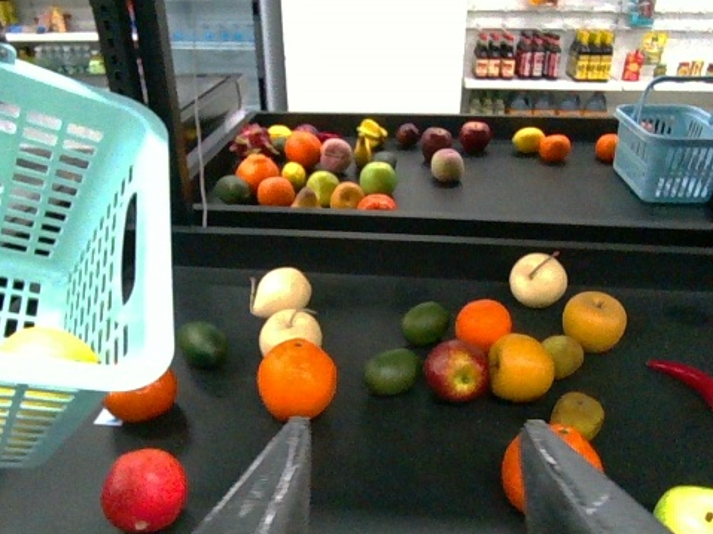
1. Next, the distance between the small blue basket seen at (678, 145) and the red chili seen at (703, 391). Give it in meters.
0.857
2. Which is closer: the small blue basket, the red apple?
red apple
3. Width of the red apple please. Give it in meters.
0.077
